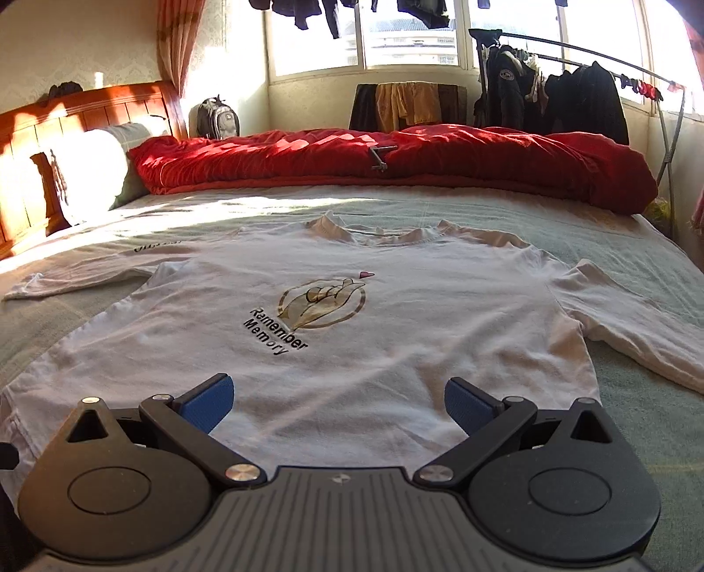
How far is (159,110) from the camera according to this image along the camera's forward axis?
127.7 cm

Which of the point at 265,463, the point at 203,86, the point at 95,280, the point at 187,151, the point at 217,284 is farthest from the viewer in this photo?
the point at 203,86

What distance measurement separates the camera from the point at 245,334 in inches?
10.35

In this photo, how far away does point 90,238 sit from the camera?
0.629 metres

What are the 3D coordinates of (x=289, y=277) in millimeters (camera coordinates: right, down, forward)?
(-54, -25, 336)

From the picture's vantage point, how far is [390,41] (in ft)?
6.161

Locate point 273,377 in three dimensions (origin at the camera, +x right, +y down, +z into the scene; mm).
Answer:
(-47, 51, 217)

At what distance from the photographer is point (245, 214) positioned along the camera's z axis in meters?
0.622

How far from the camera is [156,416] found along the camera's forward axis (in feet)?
0.251

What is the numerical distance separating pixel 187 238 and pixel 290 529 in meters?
0.563

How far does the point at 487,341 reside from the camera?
22.4 centimetres

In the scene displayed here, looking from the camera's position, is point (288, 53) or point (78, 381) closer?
point (78, 381)

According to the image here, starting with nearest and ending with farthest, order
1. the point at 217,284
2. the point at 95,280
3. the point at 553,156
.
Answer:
the point at 217,284 < the point at 95,280 < the point at 553,156

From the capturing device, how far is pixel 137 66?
109.3 centimetres

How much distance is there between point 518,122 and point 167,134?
5.297 ft

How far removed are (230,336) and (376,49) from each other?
261.6 cm

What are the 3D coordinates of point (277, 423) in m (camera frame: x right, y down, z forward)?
(-0.038, 0.071, 0.181)

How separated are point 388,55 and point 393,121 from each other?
0.928 metres

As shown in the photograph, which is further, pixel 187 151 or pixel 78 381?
pixel 187 151

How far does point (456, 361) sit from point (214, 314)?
21.3 cm

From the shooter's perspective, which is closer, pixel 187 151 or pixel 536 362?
pixel 536 362

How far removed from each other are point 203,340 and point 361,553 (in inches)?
9.89

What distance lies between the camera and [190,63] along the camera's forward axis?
1.303 metres
